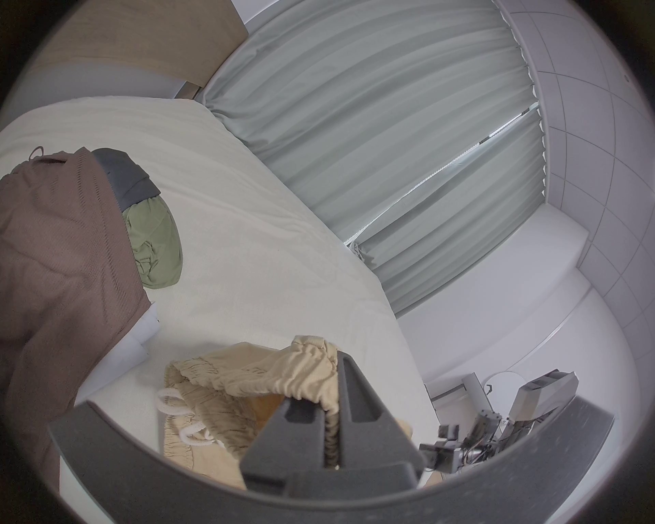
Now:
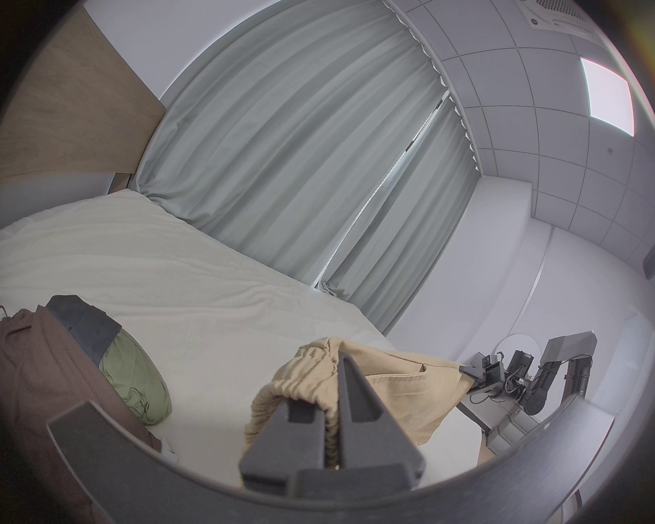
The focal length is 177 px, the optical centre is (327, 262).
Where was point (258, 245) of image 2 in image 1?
[306, 185]
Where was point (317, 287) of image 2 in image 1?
[349, 246]
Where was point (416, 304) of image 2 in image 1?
[435, 301]
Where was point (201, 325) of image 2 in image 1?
[236, 225]
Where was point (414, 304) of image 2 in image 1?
[433, 300]
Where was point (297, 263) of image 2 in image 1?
[338, 215]
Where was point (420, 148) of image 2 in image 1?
[494, 146]
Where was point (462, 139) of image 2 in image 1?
[538, 157]
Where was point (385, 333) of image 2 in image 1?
[397, 315]
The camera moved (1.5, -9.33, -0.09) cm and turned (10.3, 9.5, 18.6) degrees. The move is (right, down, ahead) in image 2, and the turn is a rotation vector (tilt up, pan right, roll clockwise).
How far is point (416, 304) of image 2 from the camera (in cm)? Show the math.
Match in image 1: (435, 301)
Lens distortion: too large to triangulate
Estimated depth ≈ 205.4 cm
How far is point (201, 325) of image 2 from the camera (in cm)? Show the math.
Match in image 1: (236, 225)
Lens distortion: too large to triangulate
Estimated depth ≈ 36.7 cm
